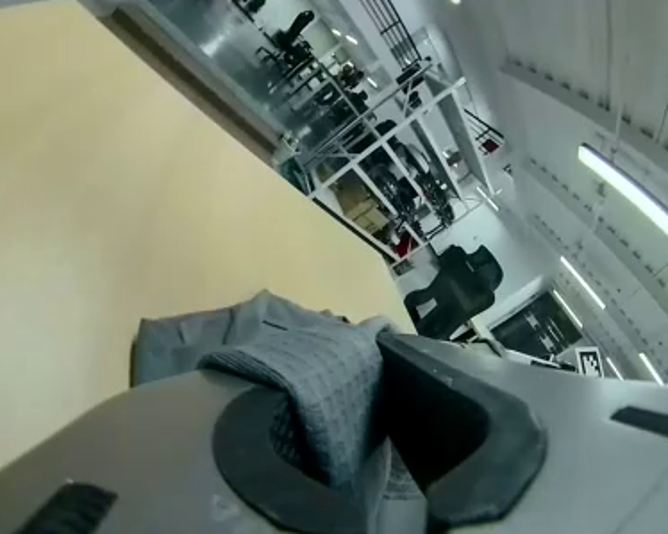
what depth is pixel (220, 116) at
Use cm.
It's about 188.9 centimeters away.
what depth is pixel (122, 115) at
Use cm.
It's about 27.1 centimeters away.
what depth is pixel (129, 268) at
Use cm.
It's about 21.4 centimeters away.
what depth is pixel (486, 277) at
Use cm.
It's about 154.1 centimeters away.
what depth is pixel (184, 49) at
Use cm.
It's about 161.2 centimeters away.
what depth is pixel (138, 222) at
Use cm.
It's about 24.2 centimeters away.
